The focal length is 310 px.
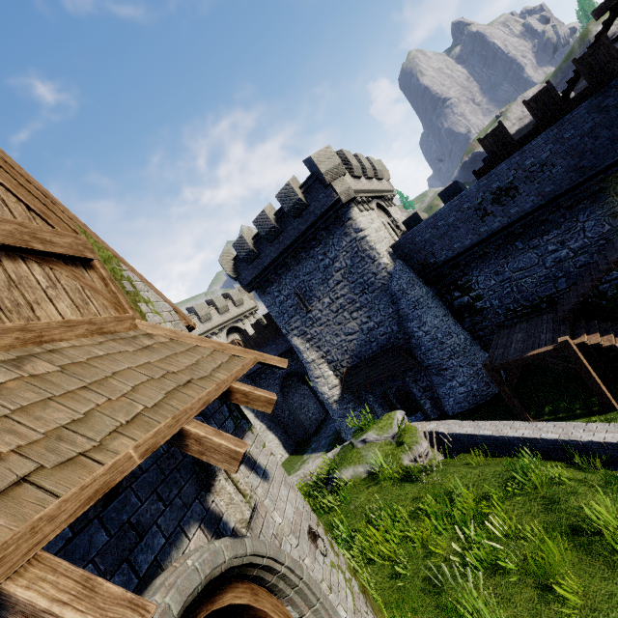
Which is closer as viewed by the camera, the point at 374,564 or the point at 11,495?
the point at 11,495

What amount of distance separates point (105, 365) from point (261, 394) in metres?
1.56

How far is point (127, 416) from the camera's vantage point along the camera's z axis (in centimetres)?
215

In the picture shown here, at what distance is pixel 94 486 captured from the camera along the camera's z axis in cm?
147

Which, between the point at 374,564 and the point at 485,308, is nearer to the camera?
the point at 374,564

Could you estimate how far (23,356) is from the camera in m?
2.37

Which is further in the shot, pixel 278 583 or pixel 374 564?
pixel 374 564

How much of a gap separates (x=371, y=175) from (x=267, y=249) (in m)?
8.91

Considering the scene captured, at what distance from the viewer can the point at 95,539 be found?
2.12 m

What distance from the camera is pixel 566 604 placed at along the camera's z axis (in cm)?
395

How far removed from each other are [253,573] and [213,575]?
750 millimetres

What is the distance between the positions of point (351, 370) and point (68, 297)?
19243 mm

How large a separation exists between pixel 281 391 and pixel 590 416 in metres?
23.0

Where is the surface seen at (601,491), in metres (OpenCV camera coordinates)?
(4.36, 2.73, 4.61)

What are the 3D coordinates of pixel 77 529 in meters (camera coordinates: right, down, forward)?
(-1.55, 1.48, 2.07)

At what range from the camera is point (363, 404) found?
22.0 meters

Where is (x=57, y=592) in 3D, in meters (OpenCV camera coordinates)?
(-0.90, 1.02, 1.11)

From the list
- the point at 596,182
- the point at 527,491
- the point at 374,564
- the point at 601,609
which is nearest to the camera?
the point at 601,609

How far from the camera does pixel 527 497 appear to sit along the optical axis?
5574 mm

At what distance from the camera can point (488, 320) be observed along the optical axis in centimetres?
1795

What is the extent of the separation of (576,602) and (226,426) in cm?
501

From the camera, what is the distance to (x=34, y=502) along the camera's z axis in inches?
52.5

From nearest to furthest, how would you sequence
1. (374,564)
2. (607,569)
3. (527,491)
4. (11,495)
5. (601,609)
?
(11,495)
(601,609)
(607,569)
(527,491)
(374,564)
